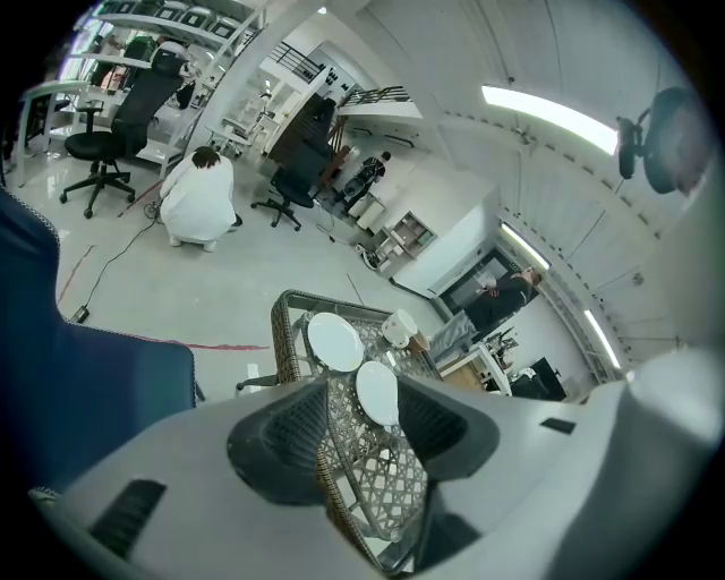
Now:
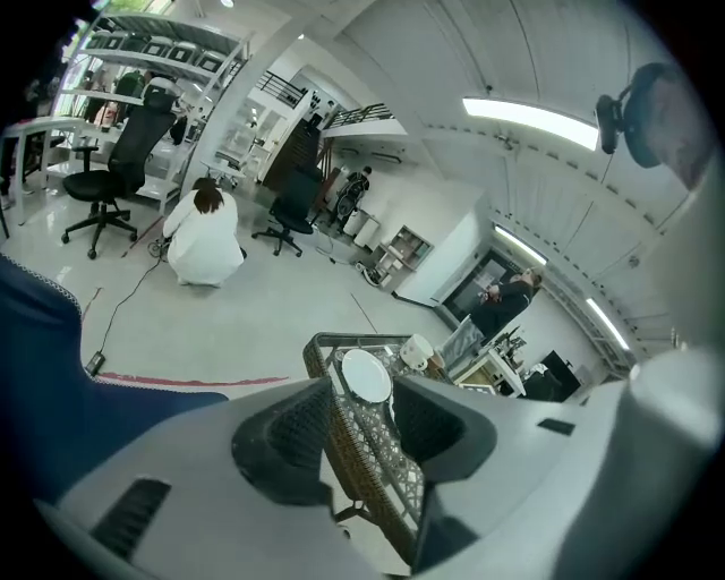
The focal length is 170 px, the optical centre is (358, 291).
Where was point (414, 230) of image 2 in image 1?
[418, 217]
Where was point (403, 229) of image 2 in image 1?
[408, 215]
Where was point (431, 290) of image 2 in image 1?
[429, 281]
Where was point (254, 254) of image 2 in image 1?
[250, 222]
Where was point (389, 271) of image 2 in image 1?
[388, 256]
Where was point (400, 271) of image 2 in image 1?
[400, 257]
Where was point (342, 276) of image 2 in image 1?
[340, 256]
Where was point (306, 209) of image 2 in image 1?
[309, 182]
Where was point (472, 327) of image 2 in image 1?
[465, 319]
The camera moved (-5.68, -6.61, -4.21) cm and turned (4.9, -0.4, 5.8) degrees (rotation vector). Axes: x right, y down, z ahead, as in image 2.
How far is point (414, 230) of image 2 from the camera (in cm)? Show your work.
Same point in image 1: (418, 217)
Lens distortion: small
Corrected for the turn = (418, 217) rotated by (-4.9, 0.4, -5.8) degrees = (410, 228)
Parallax in x = 410 - 414 = -4 px, too small to triangulate
Depth by eye ~ 345.0 cm
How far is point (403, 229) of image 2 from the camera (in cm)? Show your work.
Same point in image 1: (408, 215)
Lens distortion: small
Corrected for the turn = (408, 215) rotated by (-4.9, 0.4, -5.8) degrees = (401, 227)
Parallax in x = 401 - 403 = -2 px, too small to triangulate
Depth by eye ~ 359.4 cm
